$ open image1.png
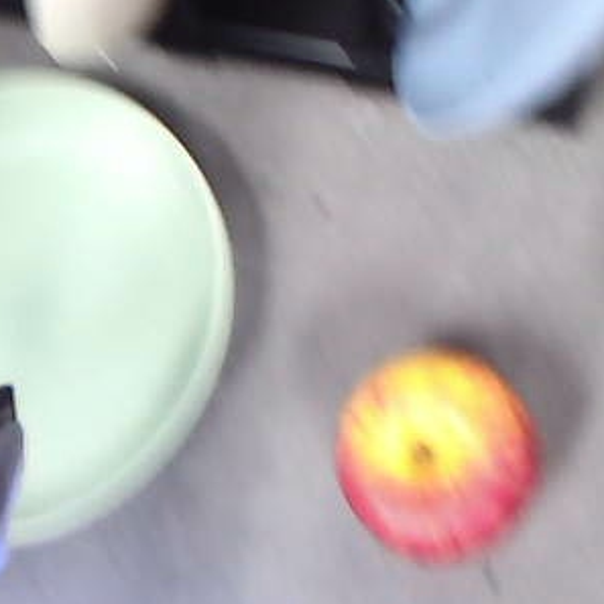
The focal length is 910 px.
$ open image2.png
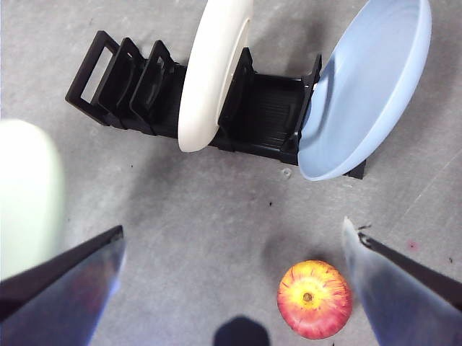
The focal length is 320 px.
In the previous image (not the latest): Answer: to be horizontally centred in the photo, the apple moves left.
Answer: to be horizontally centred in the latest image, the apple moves left.
